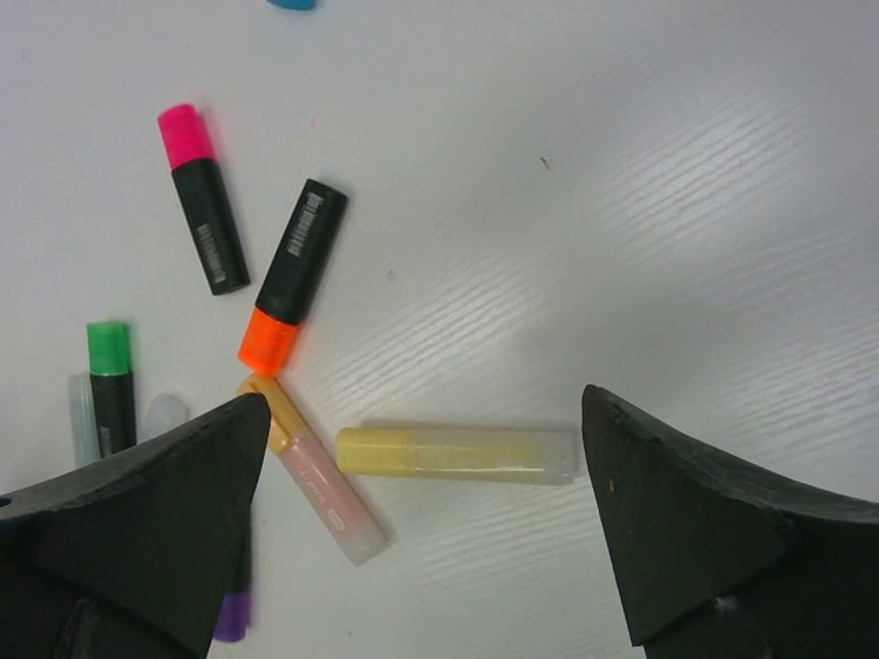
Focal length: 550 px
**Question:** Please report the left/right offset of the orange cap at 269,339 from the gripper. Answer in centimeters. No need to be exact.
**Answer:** My estimate is 9 cm left.

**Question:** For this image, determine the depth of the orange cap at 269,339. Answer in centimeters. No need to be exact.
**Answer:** 29 cm.

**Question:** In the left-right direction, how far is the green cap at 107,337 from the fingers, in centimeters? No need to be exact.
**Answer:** 20 cm left or so.

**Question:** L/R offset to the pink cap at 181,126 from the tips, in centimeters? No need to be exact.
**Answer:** It's 14 cm left.

